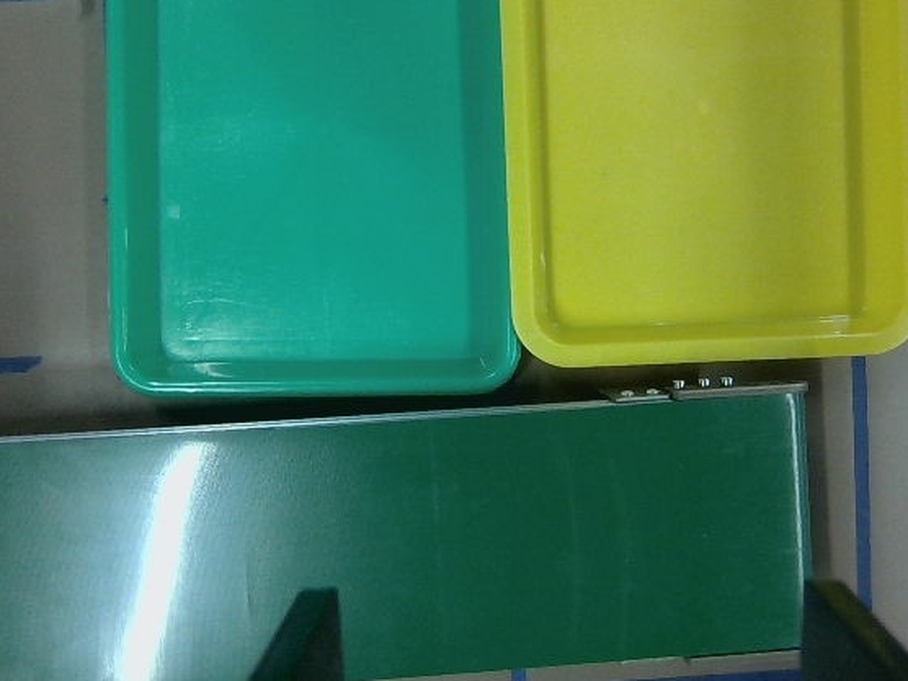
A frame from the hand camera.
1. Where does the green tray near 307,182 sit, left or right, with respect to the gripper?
left
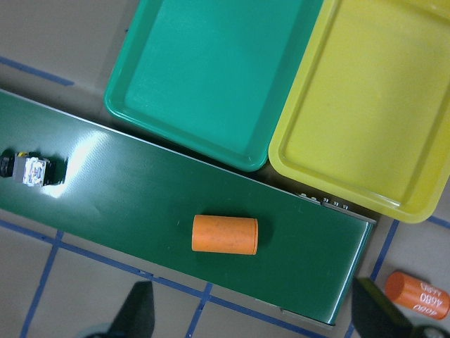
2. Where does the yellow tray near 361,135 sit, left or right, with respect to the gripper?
right
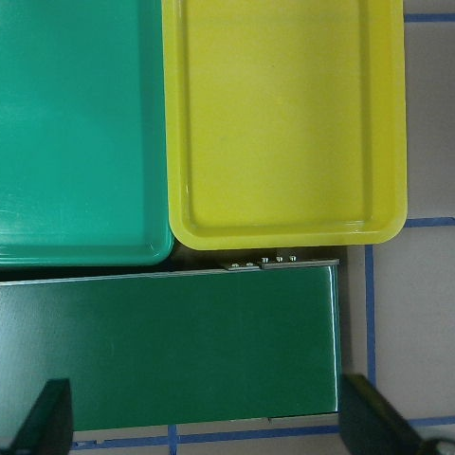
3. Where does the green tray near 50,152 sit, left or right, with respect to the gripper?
left
